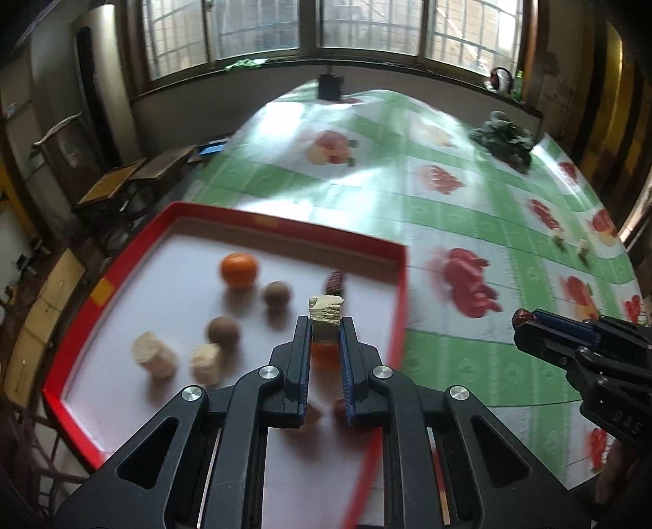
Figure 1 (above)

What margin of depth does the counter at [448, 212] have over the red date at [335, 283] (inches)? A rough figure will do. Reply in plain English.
Depth-wise, the counter at [448, 212] exceeds the red date at [335, 283] by 4 in.
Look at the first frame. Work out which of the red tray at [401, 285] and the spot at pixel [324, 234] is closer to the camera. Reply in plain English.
The nearer to the camera, of the red tray at [401, 285] and the spot at pixel [324, 234], is the red tray at [401, 285].
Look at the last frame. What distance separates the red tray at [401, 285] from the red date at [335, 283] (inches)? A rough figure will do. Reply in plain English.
A string stretched from the red tray at [401, 285] to the red date at [335, 283] would measure 2 in.
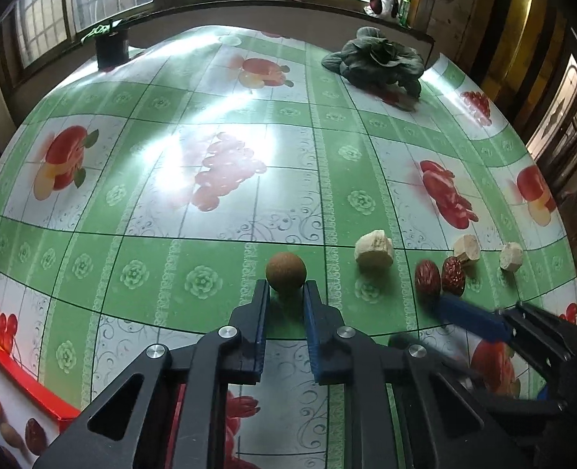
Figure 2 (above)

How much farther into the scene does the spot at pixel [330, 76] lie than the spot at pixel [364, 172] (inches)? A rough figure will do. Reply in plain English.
The spot at pixel [330, 76] sits deeper in the scene than the spot at pixel [364, 172], by 5 in.
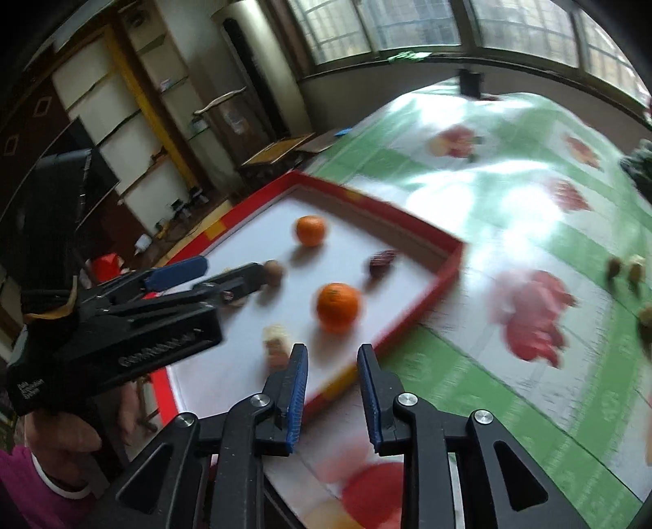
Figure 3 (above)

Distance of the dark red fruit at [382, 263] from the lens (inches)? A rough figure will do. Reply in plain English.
The dark red fruit at [382, 263] lies at roughly 8 in from the camera.
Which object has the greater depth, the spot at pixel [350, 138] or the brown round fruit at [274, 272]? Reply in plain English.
Ranking the spot at pixel [350, 138] and the brown round fruit at [274, 272] by depth, the farther comes out as the spot at pixel [350, 138].
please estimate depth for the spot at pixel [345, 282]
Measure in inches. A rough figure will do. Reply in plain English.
The spot at pixel [345, 282] is at a depth of 8 in.
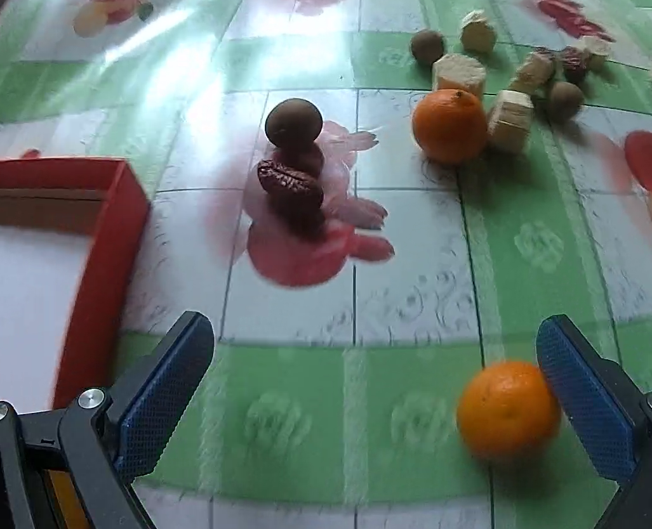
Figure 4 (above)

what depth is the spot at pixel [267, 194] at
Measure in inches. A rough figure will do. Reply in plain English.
Looking through the camera, the spot at pixel [267, 194] is about 7 in away.
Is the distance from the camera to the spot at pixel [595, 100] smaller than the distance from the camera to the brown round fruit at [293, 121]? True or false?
False.
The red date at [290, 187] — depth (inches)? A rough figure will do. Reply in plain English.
The red date at [290, 187] appears at a camera distance of 6 in.
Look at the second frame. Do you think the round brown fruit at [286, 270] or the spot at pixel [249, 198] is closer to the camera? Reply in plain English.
Of the round brown fruit at [286, 270] and the spot at pixel [249, 198], the lower depth value goes to the round brown fruit at [286, 270].
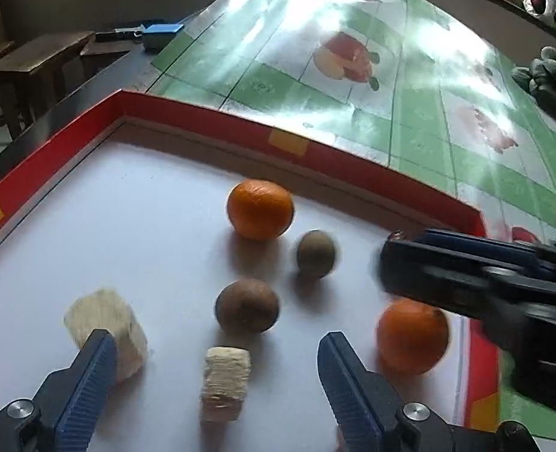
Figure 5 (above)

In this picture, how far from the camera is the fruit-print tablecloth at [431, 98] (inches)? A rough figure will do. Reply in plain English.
The fruit-print tablecloth at [431, 98] has a depth from the camera of 15 in.
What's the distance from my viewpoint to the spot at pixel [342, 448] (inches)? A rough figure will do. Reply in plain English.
Relative to the camera, the spot at pixel [342, 448] sits at a depth of 5 in.
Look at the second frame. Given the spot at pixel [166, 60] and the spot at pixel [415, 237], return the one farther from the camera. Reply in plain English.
Between the spot at pixel [166, 60] and the spot at pixel [415, 237], the one lying at greater depth is the spot at pixel [166, 60].
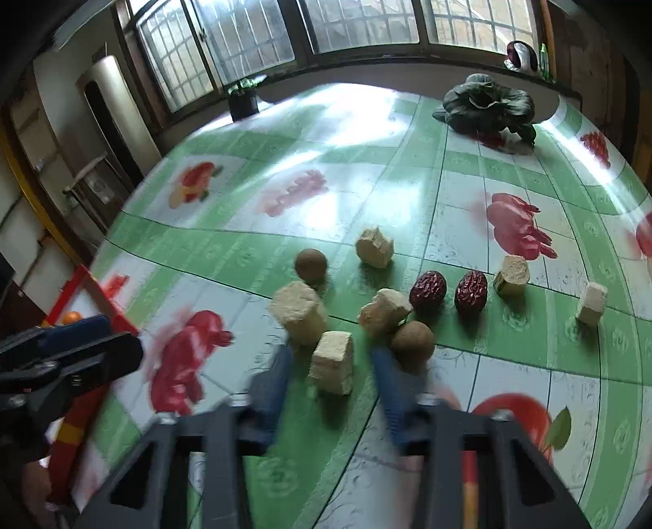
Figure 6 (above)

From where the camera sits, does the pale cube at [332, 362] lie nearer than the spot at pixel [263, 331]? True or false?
True.
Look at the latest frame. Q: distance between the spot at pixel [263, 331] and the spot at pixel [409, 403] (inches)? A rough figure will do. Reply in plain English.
The distance of the spot at pixel [263, 331] from the spot at pixel [409, 403] is about 4 in.
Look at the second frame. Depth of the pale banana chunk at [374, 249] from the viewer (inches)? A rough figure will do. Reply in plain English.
The range from the camera to the pale banana chunk at [374, 249] is 5 in.
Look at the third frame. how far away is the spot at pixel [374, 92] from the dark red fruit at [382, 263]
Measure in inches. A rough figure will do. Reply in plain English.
The 3D distance between the dark red fruit at [382, 263] and the spot at pixel [374, 92] comes to 64 in.
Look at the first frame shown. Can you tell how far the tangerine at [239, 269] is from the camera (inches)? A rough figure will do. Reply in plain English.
By my estimate, the tangerine at [239, 269] is 7 in from the camera.
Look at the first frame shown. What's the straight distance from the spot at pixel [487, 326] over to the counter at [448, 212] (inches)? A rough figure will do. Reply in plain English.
The vector from the spot at pixel [487, 326] to the counter at [448, 212] has a length of 7 in.
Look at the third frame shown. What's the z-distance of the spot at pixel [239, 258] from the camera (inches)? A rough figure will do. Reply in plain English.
The spot at pixel [239, 258] is at a depth of 11 in.
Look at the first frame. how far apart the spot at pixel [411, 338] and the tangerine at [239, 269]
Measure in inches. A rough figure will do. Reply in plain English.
Measured in 3D, the distance from the spot at pixel [411, 338] to the tangerine at [239, 269] is 6 in.
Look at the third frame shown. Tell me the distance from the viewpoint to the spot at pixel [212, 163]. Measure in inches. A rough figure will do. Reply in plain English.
Along the camera's viewing axis, the spot at pixel [212, 163] is 65 in out.
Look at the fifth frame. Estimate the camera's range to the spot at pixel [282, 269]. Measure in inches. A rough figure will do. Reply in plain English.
From where the picture was taken, the spot at pixel [282, 269] is about 7 in away.
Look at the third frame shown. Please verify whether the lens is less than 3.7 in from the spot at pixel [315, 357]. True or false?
False.
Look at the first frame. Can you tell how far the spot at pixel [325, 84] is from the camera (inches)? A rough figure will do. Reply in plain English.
The distance between the lens and the spot at pixel [325, 84] is 17 in.
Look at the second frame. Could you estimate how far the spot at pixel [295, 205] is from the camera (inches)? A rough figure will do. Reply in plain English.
The spot at pixel [295, 205] has a depth from the camera of 7 in.
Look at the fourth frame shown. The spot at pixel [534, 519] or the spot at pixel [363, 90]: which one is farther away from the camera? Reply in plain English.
As for the spot at pixel [534, 519] and the spot at pixel [363, 90], the farther away is the spot at pixel [363, 90].
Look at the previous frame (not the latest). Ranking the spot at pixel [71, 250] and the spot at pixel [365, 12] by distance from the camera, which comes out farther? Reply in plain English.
Checking the spot at pixel [71, 250] against the spot at pixel [365, 12], the farther from the camera turns out to be the spot at pixel [365, 12].
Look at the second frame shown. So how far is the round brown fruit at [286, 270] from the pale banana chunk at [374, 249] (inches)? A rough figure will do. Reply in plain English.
The straight-line distance between the round brown fruit at [286, 270] and the pale banana chunk at [374, 249] is 2 in.
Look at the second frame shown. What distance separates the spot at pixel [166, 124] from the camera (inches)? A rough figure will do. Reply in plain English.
The spot at pixel [166, 124] lies at roughly 8 in from the camera.
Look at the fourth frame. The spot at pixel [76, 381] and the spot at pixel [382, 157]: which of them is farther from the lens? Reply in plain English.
For the spot at pixel [76, 381] versus the spot at pixel [382, 157], the deeper object is the spot at pixel [382, 157].
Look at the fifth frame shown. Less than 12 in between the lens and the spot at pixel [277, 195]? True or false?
True.
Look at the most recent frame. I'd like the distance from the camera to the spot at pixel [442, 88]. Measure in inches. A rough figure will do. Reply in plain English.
The image puts the spot at pixel [442, 88] at a depth of 30 in.
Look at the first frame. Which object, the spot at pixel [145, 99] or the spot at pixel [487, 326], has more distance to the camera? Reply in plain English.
Comparing the spot at pixel [145, 99] with the spot at pixel [487, 326], the object at greater depth is the spot at pixel [145, 99].
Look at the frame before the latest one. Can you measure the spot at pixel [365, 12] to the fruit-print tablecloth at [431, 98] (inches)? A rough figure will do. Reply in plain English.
From the spot at pixel [365, 12] to the fruit-print tablecloth at [431, 98] it is 6 in.
